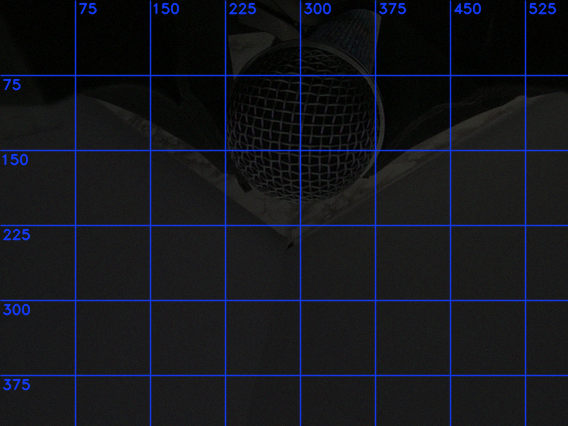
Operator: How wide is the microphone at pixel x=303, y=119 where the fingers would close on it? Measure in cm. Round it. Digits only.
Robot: 5
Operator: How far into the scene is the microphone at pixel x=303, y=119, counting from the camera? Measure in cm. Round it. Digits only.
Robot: 10
